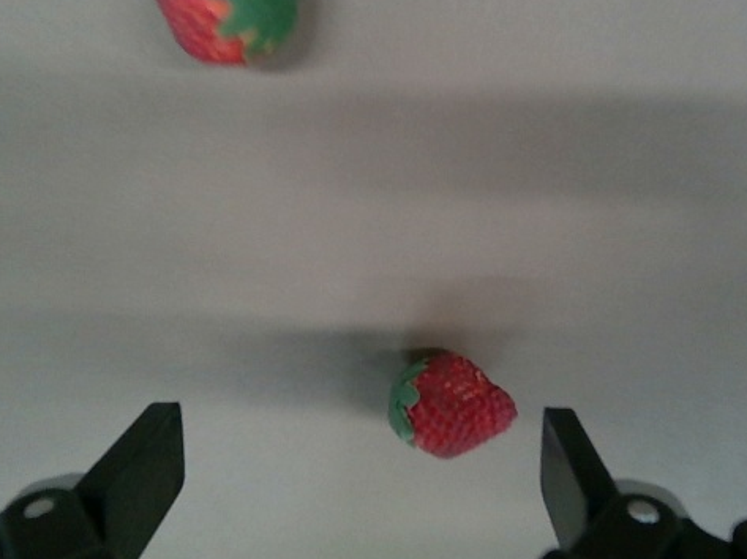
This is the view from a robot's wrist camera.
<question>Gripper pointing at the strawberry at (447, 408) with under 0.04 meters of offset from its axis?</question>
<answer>yes</answer>
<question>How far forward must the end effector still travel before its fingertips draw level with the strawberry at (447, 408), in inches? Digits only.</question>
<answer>0.9</answer>
